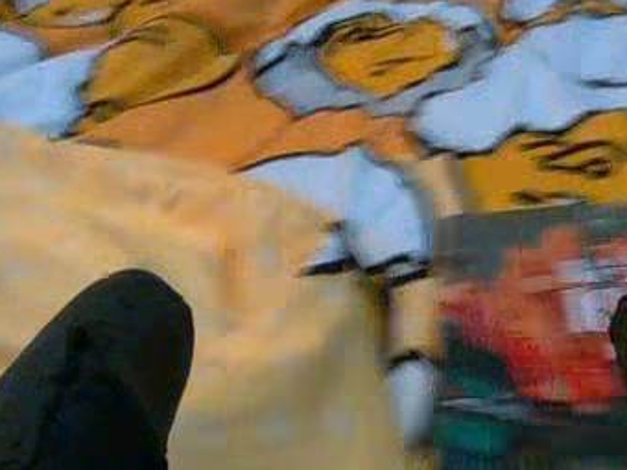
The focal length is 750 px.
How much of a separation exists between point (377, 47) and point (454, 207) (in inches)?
8.36

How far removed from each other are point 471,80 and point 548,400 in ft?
0.87

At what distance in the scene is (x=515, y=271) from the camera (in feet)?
1.04

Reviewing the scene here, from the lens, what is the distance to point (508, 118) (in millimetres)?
430

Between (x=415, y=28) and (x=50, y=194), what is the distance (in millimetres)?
314

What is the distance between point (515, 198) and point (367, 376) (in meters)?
0.15

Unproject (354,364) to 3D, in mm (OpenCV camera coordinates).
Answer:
(14, 45, 262)

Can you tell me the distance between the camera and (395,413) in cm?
26.4

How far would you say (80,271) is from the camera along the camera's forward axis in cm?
26.3

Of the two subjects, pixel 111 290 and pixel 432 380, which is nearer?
pixel 111 290

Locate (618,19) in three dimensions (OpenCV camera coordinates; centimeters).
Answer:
(21.3, -15.0, 52.3)

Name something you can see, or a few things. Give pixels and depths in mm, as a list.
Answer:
- book (585, 413): 256 mm

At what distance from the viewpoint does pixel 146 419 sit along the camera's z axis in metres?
0.08

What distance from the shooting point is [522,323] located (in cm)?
29.4

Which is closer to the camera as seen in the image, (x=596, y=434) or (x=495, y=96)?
(x=596, y=434)

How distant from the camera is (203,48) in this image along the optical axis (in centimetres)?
54.4

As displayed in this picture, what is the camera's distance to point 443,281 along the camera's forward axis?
1.059 feet

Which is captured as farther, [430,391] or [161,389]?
[430,391]
